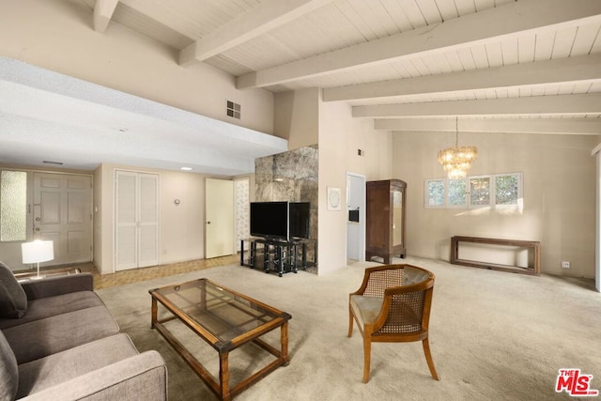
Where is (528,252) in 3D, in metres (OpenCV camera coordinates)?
(4.59, 1.04, 5.15)

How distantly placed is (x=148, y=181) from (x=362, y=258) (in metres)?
5.02

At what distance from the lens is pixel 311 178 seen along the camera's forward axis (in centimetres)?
479

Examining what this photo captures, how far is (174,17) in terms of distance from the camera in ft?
9.81

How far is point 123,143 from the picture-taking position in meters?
4.16

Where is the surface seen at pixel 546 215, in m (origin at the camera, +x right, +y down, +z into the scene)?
(4.80, 0.29, 4.99)

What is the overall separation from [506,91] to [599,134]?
7.51ft

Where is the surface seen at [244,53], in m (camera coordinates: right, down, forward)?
(-0.82, -2.15, 3.73)

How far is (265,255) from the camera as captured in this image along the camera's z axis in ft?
16.6

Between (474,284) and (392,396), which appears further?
(474,284)

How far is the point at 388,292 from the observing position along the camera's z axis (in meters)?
1.83

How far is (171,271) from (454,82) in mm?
5643

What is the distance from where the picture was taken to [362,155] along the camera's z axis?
19.3 feet

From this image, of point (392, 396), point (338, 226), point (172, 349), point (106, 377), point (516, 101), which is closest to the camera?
point (106, 377)

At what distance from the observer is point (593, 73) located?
105 inches

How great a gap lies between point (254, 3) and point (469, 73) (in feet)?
9.21

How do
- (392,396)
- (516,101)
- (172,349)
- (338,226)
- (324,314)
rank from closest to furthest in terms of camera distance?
(392,396)
(172,349)
(324,314)
(516,101)
(338,226)

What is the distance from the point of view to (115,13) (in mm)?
3074

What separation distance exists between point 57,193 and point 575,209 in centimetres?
1024

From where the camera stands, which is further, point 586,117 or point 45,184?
point 45,184

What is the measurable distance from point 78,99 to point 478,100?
5.37 m

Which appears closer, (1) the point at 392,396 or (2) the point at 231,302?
(1) the point at 392,396

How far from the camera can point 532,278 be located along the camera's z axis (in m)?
4.64
